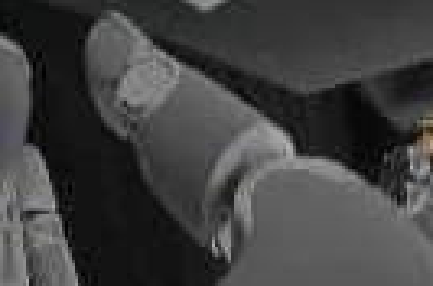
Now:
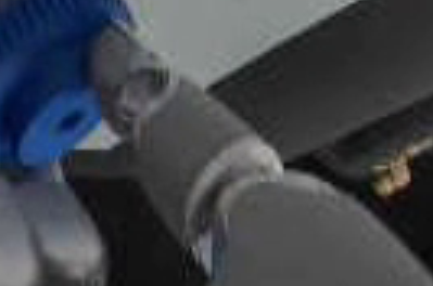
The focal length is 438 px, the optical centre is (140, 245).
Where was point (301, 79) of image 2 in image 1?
out of view
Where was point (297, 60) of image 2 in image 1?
out of view
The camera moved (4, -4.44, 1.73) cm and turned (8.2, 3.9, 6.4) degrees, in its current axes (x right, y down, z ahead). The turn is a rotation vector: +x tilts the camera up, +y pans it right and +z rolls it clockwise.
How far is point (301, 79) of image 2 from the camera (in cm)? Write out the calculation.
Same point in image 1: out of view, so can't triangulate
Depth ≈ 31.3 cm
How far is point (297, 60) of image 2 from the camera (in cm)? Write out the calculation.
Same point in image 1: out of view, so can't triangulate
Depth ≈ 27.5 cm
